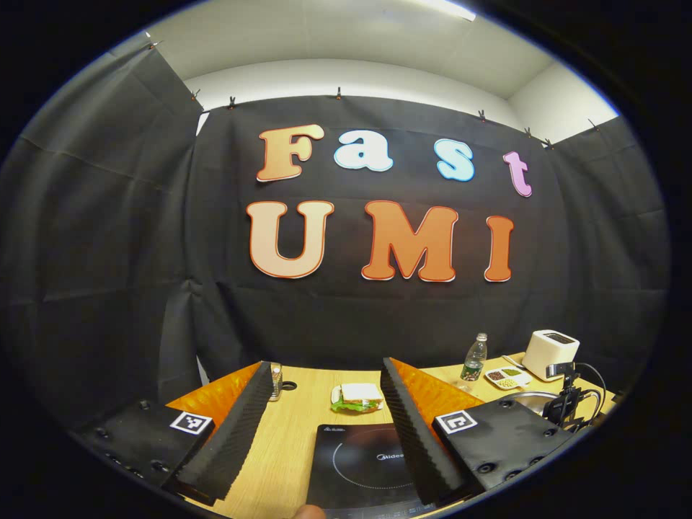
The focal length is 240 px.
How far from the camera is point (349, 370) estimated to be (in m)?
0.82

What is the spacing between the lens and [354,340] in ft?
2.68

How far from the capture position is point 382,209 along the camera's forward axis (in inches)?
31.87

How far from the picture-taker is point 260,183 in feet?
2.64

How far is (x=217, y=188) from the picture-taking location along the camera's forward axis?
2.555 ft

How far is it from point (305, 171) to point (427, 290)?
0.68 meters

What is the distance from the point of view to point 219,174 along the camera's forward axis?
780 mm

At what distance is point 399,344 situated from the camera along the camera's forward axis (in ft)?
2.70

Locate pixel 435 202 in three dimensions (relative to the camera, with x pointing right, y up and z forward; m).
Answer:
(0.350, 0.247, 0.828)

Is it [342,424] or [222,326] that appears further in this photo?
[222,326]

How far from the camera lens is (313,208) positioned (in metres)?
0.80

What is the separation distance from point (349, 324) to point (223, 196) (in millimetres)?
748

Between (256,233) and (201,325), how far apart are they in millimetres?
460

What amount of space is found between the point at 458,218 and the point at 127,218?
3.764ft

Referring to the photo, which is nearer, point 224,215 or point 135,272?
point 135,272

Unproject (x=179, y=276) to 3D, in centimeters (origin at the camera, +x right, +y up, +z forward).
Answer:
(-61.1, -7.1, 68.6)

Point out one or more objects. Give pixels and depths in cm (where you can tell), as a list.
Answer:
- induction cooktop (359, 460)
- counter (287, 432): 36.8 cm

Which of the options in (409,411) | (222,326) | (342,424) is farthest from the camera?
(222,326)
